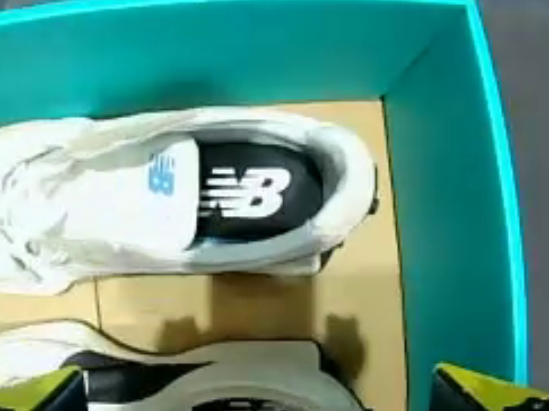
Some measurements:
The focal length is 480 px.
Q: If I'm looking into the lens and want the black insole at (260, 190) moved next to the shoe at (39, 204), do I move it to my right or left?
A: right
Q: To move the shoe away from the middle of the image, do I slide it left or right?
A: left
